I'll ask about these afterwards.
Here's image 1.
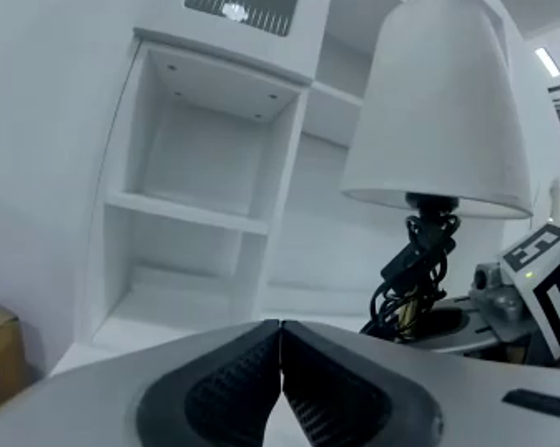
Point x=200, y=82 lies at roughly 405 millimeters from the camera.
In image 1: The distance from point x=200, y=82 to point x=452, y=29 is 407 millimeters.
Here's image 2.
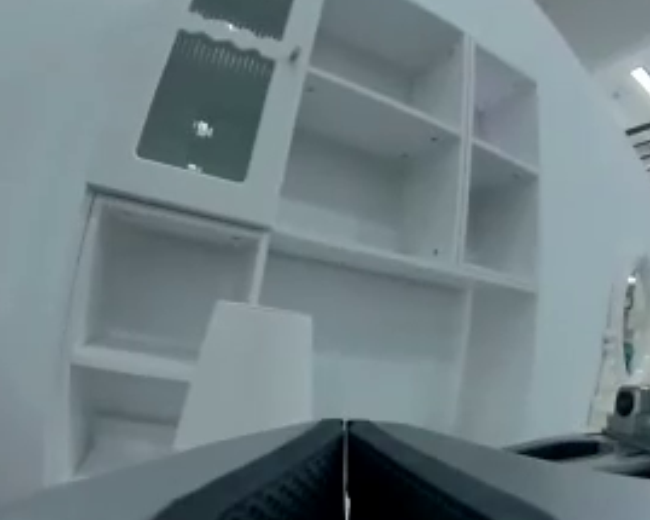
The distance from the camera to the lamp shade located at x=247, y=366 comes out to 353 millimeters.
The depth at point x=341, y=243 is 652 millimeters.
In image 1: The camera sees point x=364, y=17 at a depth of 504 millimeters.
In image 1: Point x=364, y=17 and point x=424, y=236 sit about 646 millimeters from each other.
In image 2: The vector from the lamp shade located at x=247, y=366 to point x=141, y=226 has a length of 466 millimeters.
